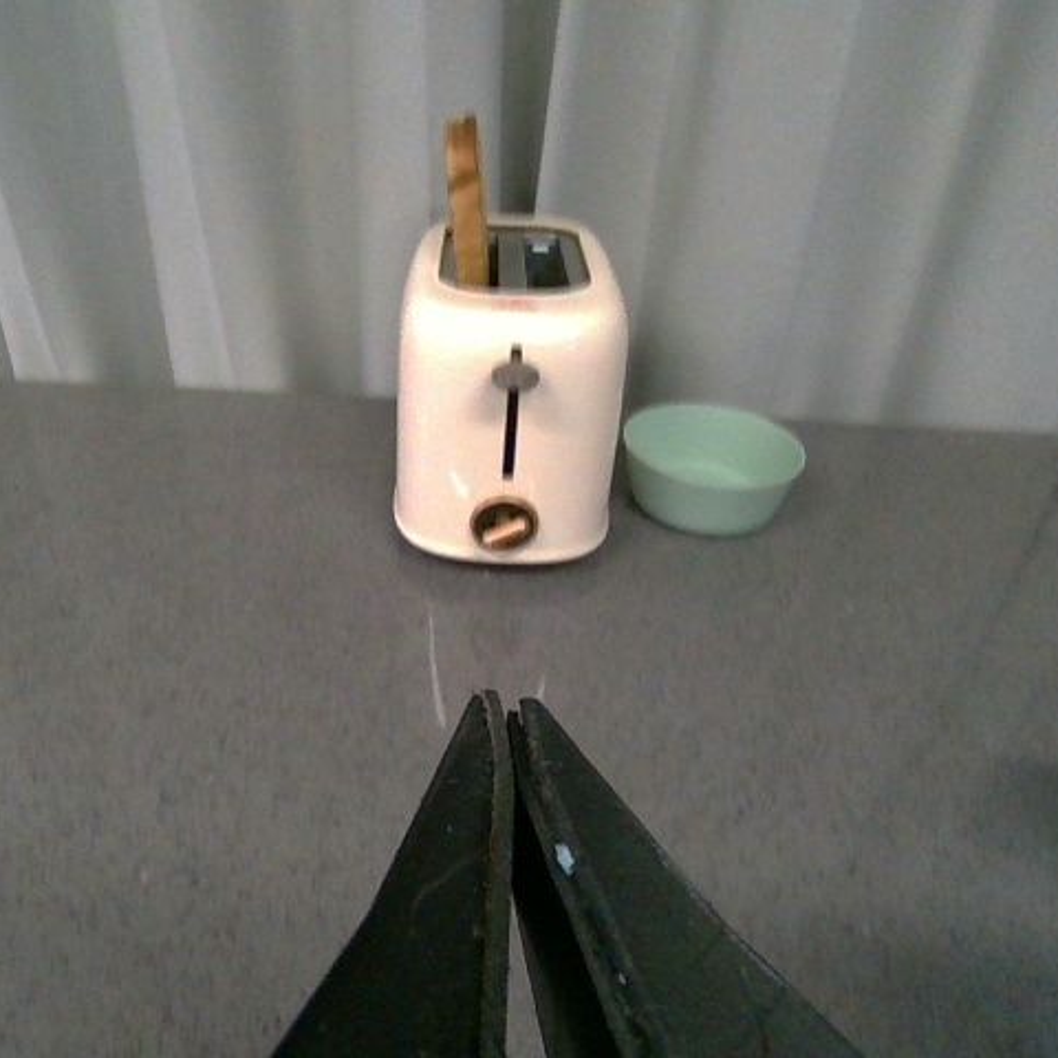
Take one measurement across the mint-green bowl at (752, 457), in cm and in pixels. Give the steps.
True span: about 11.4 cm
Opposite edges: (629, 469), (803, 469)
Span in pixels = 803 - 629 = 174 px
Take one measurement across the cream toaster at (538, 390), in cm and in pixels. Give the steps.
True span: about 12.2 cm
Opposite edges: (400, 386), (621, 393)
Span in pixels = sqrt((621 - 400)^2 + (393 - 386)^2) = 221 px
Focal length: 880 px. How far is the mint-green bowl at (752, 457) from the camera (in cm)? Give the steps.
Depth = focal length * true span / span in pixels = 880 * 11.4 / 174 = 57.7 cm
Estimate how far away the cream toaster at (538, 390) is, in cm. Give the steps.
Depth = focal length * true span / span in pixels = 880 * 12.2 / 221 = 48.6 cm
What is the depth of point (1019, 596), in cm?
53.4
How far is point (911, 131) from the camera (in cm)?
62.1
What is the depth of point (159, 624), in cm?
50.3
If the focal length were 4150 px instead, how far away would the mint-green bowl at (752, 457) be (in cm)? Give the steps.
Depth = focal length * true span / span in pixels = 4150 * 11.4 / 174 = 271.9 cm
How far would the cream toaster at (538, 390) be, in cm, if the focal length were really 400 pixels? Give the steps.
Depth = focal length * true span / span in pixels = 400 * 12.2 / 221 = 22.1 cm
